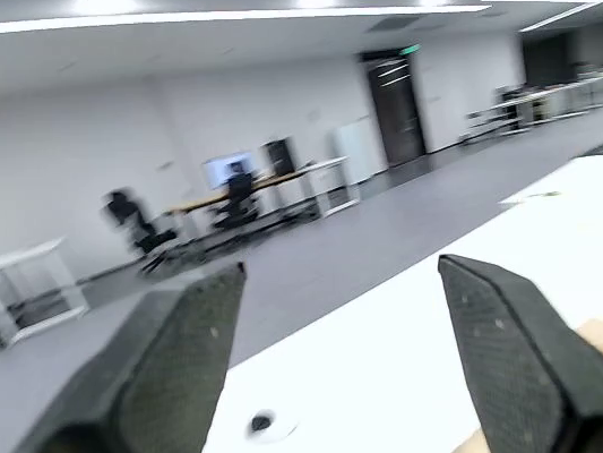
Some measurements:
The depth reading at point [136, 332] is 0.063 m.
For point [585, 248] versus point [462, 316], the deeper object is point [585, 248].
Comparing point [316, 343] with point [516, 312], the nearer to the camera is point [516, 312].
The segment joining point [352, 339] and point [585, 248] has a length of 0.412 m.
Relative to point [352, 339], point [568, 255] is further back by 0.075 m.
